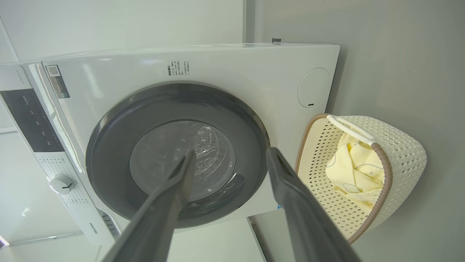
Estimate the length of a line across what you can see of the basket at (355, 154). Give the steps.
Actual span ≈ 23.1 cm
Edges: (324, 114), (396, 208)
Span in the image = √((396 − 324)² + (208 − 114)²) = 118 px
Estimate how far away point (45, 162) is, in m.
0.407
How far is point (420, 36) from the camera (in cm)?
32.0
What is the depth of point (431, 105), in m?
0.319
